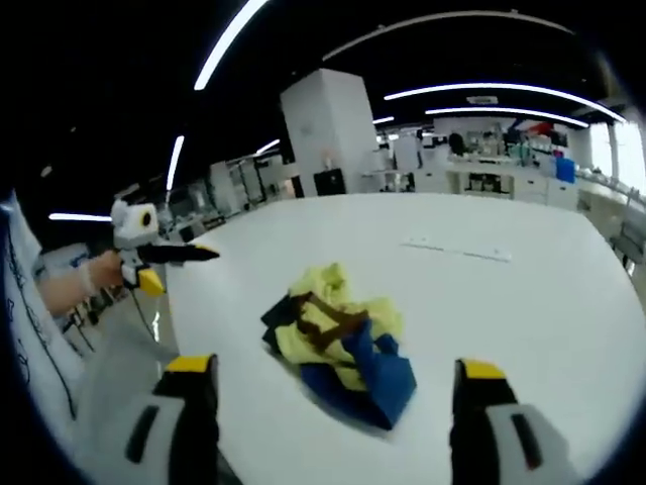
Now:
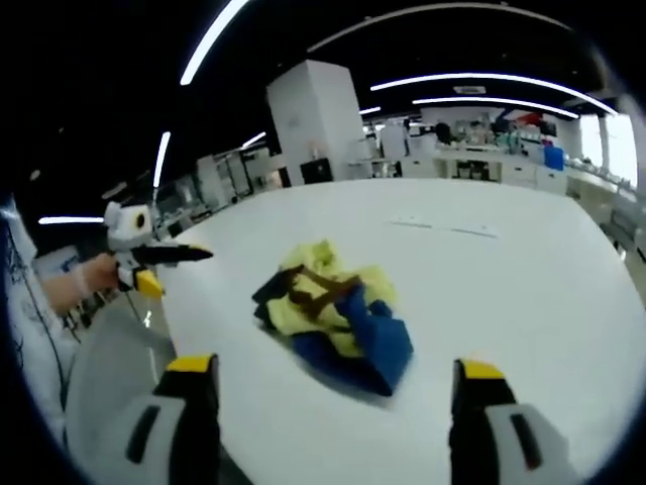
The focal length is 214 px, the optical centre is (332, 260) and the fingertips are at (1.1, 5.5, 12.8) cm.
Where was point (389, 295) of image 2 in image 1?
[396, 327]
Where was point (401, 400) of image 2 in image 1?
[401, 433]
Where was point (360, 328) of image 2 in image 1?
[365, 366]
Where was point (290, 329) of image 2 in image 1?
[297, 358]
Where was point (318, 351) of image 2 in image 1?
[324, 382]
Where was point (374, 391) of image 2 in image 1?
[376, 424]
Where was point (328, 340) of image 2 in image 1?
[334, 372]
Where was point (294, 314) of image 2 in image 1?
[301, 344]
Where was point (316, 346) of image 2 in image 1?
[322, 377]
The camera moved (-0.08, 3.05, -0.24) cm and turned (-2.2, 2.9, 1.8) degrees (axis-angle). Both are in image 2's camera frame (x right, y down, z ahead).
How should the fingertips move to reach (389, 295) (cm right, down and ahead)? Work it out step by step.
In image 1: (396, 327)
Lens distortion: too large to triangulate
Depth by eye ≈ 27.6 cm
Right of the camera ≈ 7.6 cm
Down from the camera ≈ 4.7 cm
From the fingertips = (right, down, depth) - fingertips = (7.6, 4.7, 27.6) - (1.1, 5.5, 12.8) = (6.5, -0.8, 14.8) cm
Between the fingers? no
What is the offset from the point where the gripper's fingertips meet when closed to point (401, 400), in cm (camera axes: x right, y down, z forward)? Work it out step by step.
In image 1: (401, 433)
Lens distortion: too large to triangulate
Depth by eye ≈ 17.2 cm
Right of the camera ≈ 6.9 cm
Down from the camera ≈ 14.0 cm
From the fingertips = (right, down, depth) - fingertips = (6.9, 14.0, 17.2) - (1.1, 5.5, 12.8) = (5.8, 8.5, 4.4) cm
Between the fingers? no
